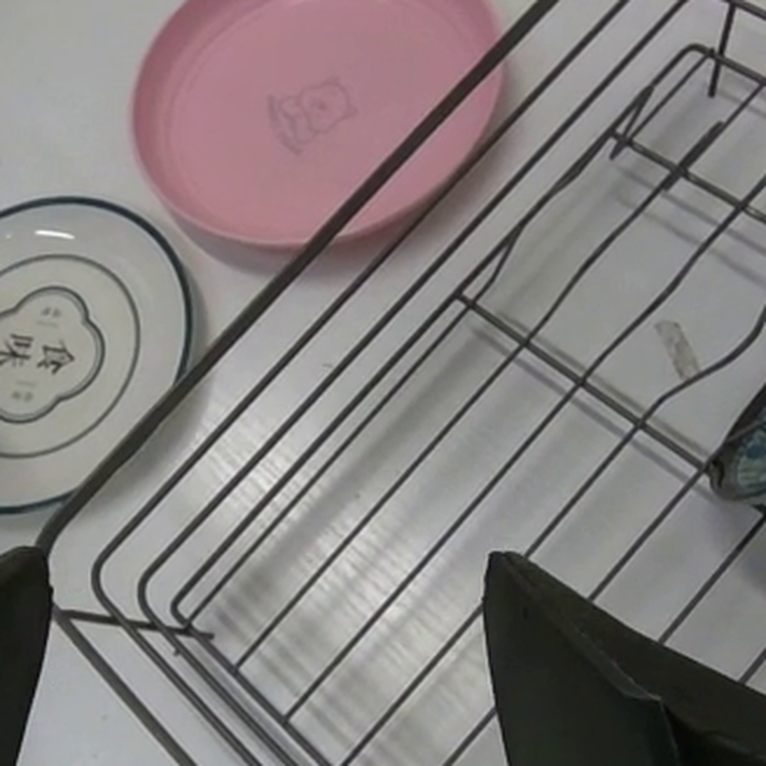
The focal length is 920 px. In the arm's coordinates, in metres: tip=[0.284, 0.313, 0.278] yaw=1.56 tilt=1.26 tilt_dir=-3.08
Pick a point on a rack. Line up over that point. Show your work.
Rack: pixel (753, 115)
Going straight down, the gripper lands at: (436, 723)
Gap right in the picture: about 0.168 m
Gap up in the picture: about 0.277 m
Picture right, in the arm's axes = (cos(yaw), sin(yaw)) = (cos(1.56), sin(1.56)) = (0.011, 1.000)
Picture up, in the arm's axes = (-sin(yaw), cos(yaw)) = (-1.000, 0.011)
Move = gap right * picture right + gap up * picture up = 0.168 * (0.011, 1.000) + 0.277 * (-1.000, 0.011) = (-0.275, 0.171) m
Goal = tip + move = (0.284, 0.313) + (-0.275, 0.171) = (0.009, 0.484) m
Distance to move = sqrt((-0.275)^2 + 0.171^2) = 0.324 m
Lined up before the move (within 0.02 m)? 0.324 >= 0.02, so no
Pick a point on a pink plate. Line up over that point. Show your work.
Pink plate: pixel (307, 57)
Going straight down, the gripper lands at: (436, 723)
Gap right in the picture: about -0.051 m
Gap up in the picture: about 0.353 m
Picture right, in the arm's axes = (cos(yaw), sin(yaw)) = (cos(1.56), sin(1.56)) = (0.011, 1.000)
Picture up, in the arm's axes = (-sin(yaw), cos(yaw)) = (-1.000, 0.011)
Move = gap right * picture right + gap up * picture up = -0.051 * (0.011, 1.000) + 0.353 * (-1.000, 0.011) = (-0.354, -0.047) m
Goal = tip + move = (0.284, 0.313) + (-0.354, -0.047) = (-0.070, 0.266) m
Distance to move = sqrt((-0.354)^2 + (-0.047)^2) = 0.357 m
Lined up before the move (within 0.02 m)? 0.357 >= 0.02, so no
